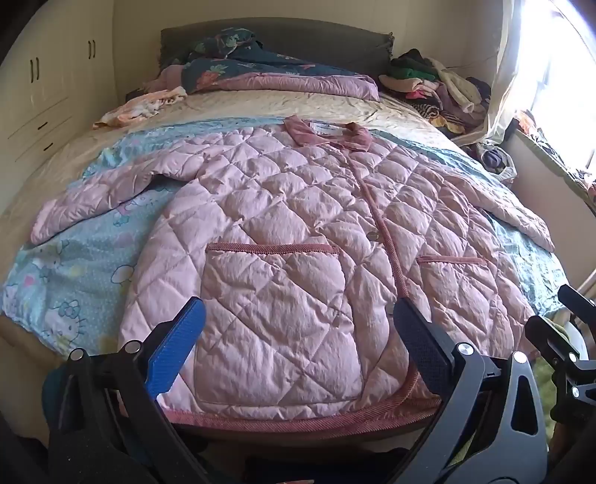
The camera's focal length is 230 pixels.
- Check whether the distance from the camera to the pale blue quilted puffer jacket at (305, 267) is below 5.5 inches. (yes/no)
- I can't find the pale blue quilted puffer jacket in this picture.
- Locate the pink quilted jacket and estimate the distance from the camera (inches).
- (298, 238), 10.4 inches
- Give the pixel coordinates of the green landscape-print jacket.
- The camera can't see the green landscape-print jacket from here.
